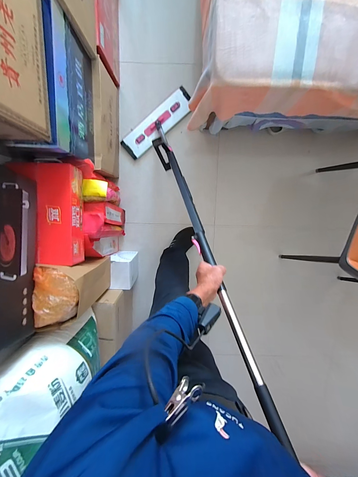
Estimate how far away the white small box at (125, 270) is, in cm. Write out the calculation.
Edge pixels: (123, 251), (123, 290)
Physical span ~ 20.7 cm
Span in the image = 290 - 251 = 39 px
Focal length ~ 220 px
Distance = focal length * physical span / span in the image = 220 * 20.7 / 39 = 116.8 cm
